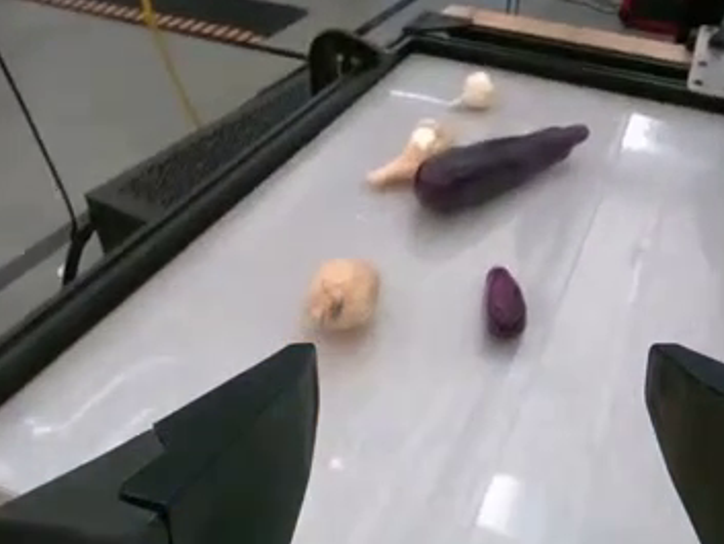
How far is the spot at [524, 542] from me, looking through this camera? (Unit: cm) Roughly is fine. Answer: 28 cm
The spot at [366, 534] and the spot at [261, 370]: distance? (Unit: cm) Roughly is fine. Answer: 22 cm
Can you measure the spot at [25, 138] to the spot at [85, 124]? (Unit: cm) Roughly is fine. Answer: 20 cm
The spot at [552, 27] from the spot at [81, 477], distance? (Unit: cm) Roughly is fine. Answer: 80 cm
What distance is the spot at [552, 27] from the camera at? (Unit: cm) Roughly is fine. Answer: 76 cm
